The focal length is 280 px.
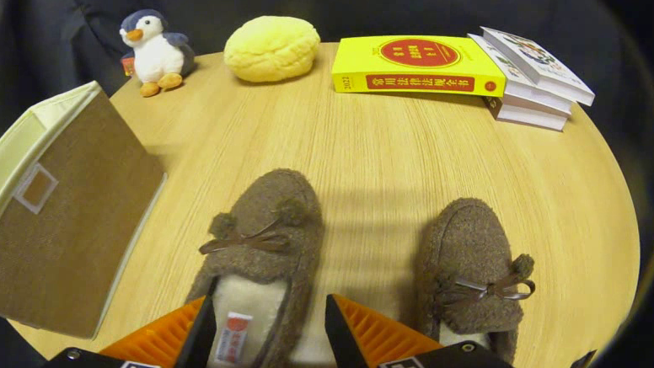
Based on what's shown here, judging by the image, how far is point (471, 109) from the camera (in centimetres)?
36.3

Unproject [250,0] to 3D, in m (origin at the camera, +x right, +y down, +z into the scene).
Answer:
(-0.160, -0.542, 0.538)

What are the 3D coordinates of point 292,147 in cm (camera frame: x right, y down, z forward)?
(-4.1, -5.2, 34.0)

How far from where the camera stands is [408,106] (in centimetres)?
37.3

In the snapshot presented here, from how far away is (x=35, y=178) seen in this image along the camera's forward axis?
124 millimetres

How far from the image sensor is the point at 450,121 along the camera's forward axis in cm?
34.8

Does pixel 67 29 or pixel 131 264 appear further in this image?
pixel 67 29

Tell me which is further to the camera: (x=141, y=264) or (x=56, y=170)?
(x=141, y=264)

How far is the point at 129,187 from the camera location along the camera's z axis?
0.803 ft

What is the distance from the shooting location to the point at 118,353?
0.200 feet

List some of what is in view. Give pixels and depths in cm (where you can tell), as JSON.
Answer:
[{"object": "storage box", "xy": [59, 230], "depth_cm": 14.9}, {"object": "red tag", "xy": [232, 337]}, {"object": "yellow book", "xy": [418, 76], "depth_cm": 35.3}, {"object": "table", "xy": [397, 154], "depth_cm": 31.8}]

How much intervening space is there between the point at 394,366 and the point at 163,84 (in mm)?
615

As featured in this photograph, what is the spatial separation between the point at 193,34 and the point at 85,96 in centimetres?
65.9

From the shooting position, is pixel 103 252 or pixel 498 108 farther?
pixel 498 108

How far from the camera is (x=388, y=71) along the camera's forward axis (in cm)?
36.0

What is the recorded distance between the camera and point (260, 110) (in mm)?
397

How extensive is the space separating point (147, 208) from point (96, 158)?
10.5cm

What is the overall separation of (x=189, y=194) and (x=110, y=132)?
5.04 inches
